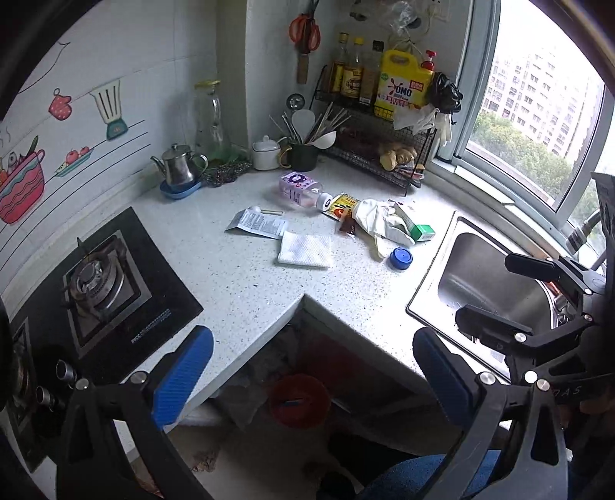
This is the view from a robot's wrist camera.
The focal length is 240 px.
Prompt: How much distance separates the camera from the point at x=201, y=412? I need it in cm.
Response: roughly 47.7 cm

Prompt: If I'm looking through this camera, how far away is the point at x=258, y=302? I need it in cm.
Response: roughly 35.1 cm

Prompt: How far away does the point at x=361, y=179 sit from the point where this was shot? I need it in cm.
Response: roughly 60.6 cm

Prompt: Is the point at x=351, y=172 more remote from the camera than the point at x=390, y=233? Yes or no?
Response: yes

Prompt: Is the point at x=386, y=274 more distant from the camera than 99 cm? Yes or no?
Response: no

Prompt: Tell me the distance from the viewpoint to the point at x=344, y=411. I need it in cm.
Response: roughly 86.3 cm

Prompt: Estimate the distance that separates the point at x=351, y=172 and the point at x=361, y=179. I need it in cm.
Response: roughly 4.4 cm

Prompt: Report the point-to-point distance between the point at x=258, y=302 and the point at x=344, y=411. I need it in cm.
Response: roughly 82.8 cm

